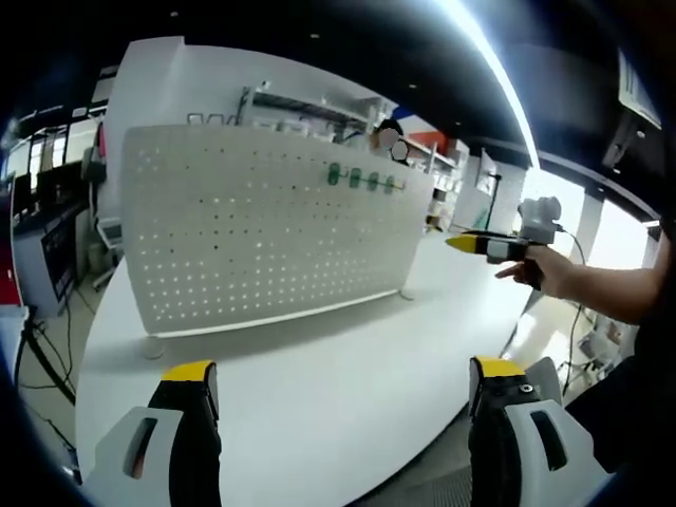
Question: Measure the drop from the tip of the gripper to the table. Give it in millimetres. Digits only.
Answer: 232

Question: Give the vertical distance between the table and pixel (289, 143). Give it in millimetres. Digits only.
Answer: 355

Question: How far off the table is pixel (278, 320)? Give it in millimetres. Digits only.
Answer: 0

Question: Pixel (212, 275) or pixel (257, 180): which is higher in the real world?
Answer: pixel (257, 180)

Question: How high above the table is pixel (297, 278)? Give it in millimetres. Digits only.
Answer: 102

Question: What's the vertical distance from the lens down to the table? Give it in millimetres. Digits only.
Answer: 326

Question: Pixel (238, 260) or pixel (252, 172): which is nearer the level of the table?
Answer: pixel (238, 260)

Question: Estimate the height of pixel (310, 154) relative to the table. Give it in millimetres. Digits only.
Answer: 343

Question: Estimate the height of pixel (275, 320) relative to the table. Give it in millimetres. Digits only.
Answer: 0

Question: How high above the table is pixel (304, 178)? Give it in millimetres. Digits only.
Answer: 300

